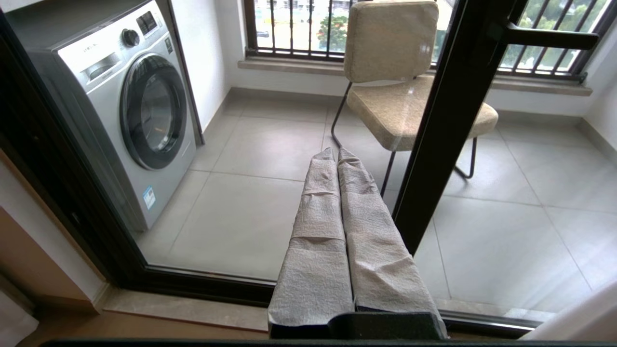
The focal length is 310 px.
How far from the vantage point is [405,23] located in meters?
1.607

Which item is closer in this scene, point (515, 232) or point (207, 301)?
point (207, 301)

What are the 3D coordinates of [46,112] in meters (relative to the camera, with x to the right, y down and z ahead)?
(-0.633, -0.179, 0.743)

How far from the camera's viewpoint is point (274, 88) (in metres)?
2.295

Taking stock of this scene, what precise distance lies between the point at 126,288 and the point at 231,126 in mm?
1160

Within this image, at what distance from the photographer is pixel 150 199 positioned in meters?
1.374

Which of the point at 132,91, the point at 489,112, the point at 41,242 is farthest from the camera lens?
the point at 489,112

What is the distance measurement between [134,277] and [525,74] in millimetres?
2558

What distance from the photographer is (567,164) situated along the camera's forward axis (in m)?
1.862

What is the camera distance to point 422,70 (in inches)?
71.02

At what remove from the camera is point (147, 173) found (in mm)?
1316

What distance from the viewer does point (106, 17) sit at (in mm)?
1058

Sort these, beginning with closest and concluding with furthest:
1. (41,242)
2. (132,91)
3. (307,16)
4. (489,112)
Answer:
(41,242), (132,91), (489,112), (307,16)

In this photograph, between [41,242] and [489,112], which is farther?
[489,112]

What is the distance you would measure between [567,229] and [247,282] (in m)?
1.543

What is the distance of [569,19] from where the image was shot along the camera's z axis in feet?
6.141

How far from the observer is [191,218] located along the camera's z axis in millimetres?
1545

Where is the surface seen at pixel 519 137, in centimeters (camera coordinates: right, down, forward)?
(133.7, -31.5, 202.3)

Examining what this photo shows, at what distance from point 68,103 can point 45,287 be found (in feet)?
2.143

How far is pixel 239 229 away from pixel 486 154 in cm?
151.4

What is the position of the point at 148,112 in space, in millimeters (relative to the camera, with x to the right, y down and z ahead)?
(-663, -301, 1268)

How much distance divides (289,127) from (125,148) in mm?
1075
